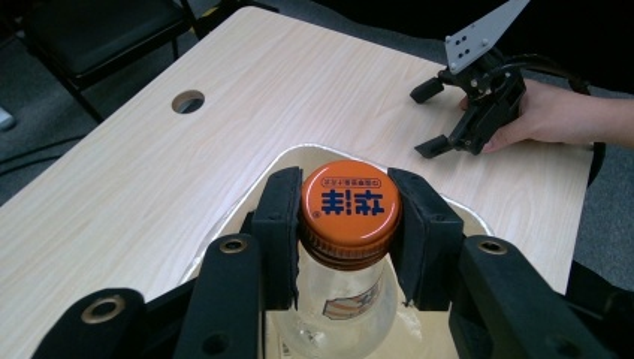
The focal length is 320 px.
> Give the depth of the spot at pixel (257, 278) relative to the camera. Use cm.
Around 6.1 centimeters
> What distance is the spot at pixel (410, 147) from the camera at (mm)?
Around 415 millimeters
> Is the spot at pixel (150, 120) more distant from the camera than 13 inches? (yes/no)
Yes
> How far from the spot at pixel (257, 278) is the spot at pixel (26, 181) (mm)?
Around 1532 millimeters
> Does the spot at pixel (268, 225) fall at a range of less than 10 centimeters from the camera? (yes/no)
Yes
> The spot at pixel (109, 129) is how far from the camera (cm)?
Around 45.6 centimeters
